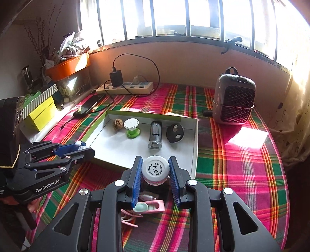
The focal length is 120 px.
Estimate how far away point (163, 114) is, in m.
0.271
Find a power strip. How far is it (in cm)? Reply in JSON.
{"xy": [127, 85], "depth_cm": 46.1}
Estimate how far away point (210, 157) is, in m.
0.218
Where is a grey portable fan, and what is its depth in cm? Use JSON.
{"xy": [233, 97], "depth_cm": 22.1}
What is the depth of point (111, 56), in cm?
48.3
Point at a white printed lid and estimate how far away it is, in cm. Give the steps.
Pixel: (155, 168)
Edge pixels: (155, 155), (155, 186)
Size in pixels = 186 - 155 = 31 px
True size ≈ 2.9 cm
Depth = focal length · true size / size in pixels = 120 · 2.9 / 31 = 11.2 cm
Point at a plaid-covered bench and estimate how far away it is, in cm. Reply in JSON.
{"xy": [242, 164], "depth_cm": 19.2}
